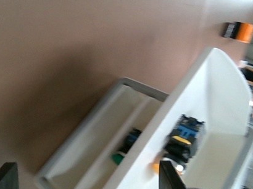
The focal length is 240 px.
- Find the distance between the button seen at [184, 138] and the camera. Measure in millimeters.
- 316 mm
- Whether the button seen at [184, 138] is to the gripper's right. (Y/N)
- Y
